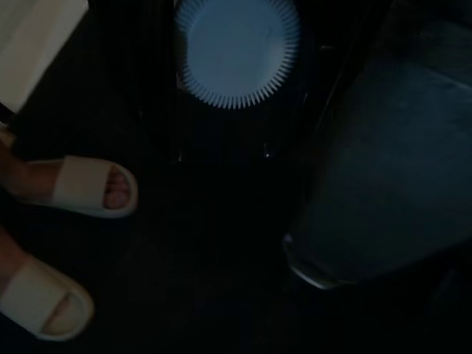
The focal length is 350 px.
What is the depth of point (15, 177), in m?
0.518
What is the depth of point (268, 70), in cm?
7.9
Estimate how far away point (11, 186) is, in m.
0.524
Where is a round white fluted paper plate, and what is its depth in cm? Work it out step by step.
Location: (237, 26)
Opposite edges: (178, 44), (298, 44)
Span in pixels = 298 - 178 = 120 px
True span ~ 2.7 cm
Depth = focal length * true span / span in pixels = 350 * 2.7 / 120 = 7.9 cm
